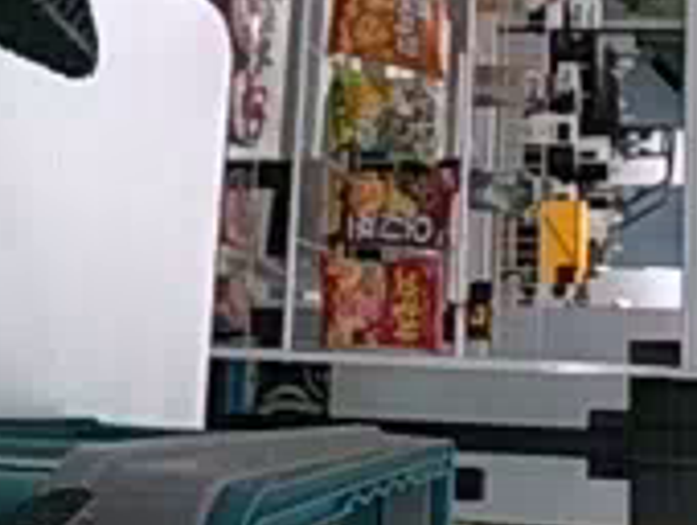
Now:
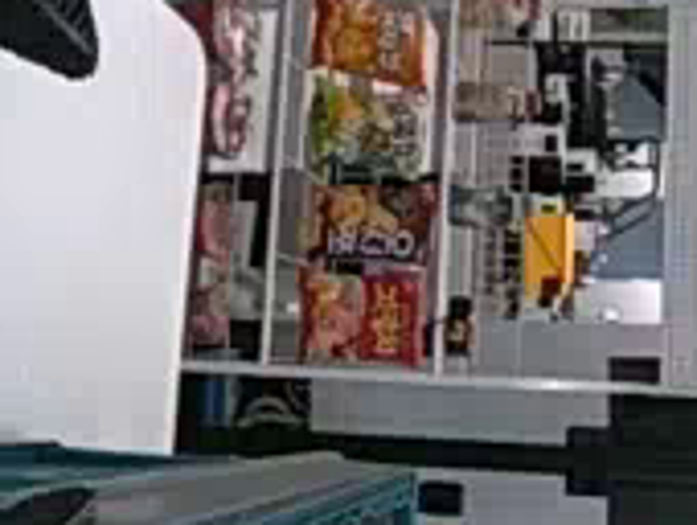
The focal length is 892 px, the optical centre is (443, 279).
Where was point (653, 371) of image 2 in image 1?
[674, 353]
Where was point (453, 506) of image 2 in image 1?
[473, 490]
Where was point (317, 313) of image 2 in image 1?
[338, 299]
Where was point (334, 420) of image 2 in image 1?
[353, 406]
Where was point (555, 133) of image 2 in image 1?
[567, 121]
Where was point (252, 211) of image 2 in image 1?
[269, 199]
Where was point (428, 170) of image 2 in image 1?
[446, 155]
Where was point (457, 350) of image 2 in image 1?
[478, 334]
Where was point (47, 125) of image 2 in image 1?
[80, 103]
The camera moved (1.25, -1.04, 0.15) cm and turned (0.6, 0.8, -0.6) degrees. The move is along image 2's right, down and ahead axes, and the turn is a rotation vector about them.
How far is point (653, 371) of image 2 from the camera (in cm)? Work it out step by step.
In image 1: (674, 353)
Lens distortion: small
Without the rotation = (674, 353) rotated by (-0.6, -0.8, 0.6) degrees = (660, 364)
Shift in x = 660 - 653 = 7 px, too small to triangulate
Depth ≈ 159.3 cm
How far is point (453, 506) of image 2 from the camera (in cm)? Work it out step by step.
In image 1: (473, 490)
Lens distortion: small
Without the rotation = (473, 490) rotated by (-0.6, -0.8, 0.6) degrees = (458, 500)
Shift in y = 500 - 506 = -6 px, too small to triangulate
Depth ≈ 175.5 cm
